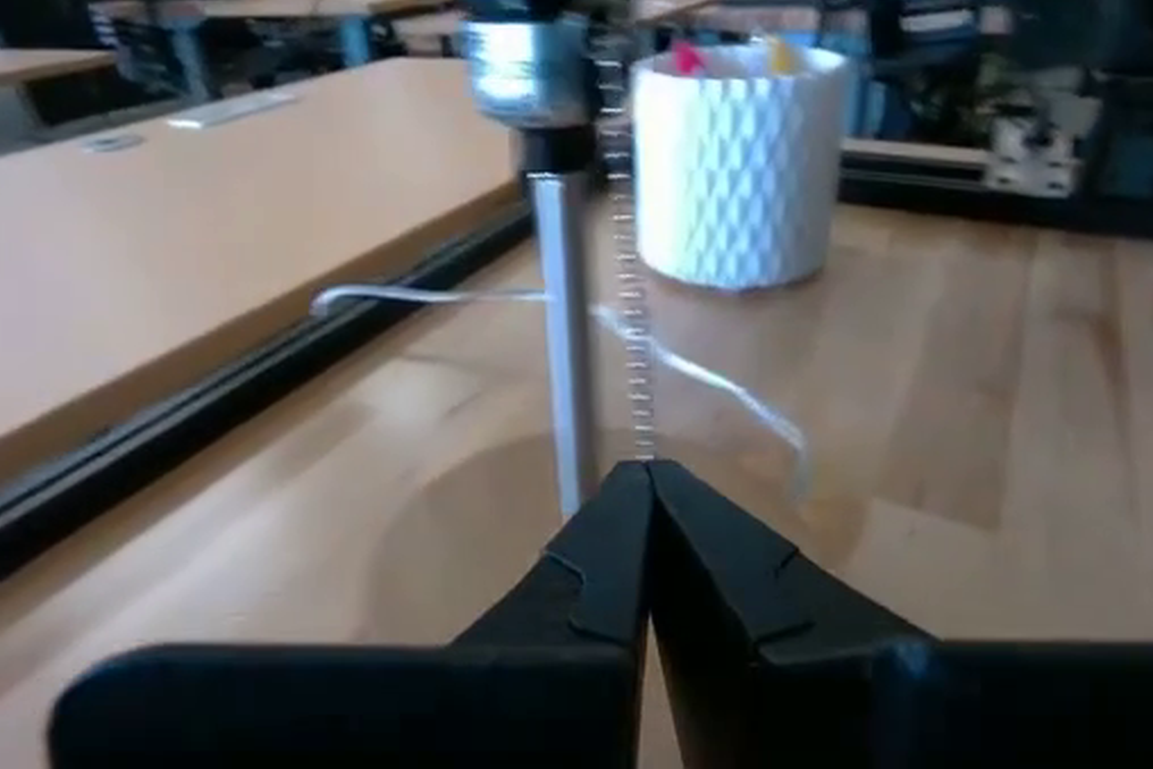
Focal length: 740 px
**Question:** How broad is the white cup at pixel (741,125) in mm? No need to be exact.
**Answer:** 113 mm.

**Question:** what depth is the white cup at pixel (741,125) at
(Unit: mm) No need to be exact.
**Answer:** 378 mm.

